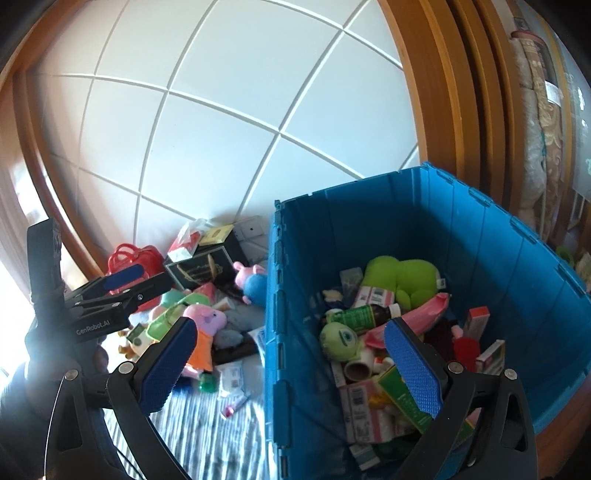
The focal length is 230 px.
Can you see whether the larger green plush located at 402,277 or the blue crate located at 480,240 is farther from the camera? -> the larger green plush
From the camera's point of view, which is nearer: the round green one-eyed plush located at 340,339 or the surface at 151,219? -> the round green one-eyed plush located at 340,339
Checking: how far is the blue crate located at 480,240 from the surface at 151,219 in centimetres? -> 96.2 cm
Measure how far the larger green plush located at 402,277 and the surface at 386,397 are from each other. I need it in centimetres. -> 29.1 cm
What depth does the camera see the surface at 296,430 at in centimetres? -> 15.3 cm
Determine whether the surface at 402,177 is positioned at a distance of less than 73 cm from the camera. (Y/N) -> Y
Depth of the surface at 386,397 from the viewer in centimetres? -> 27.6 cm
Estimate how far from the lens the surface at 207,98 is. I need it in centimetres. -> 51.9 cm
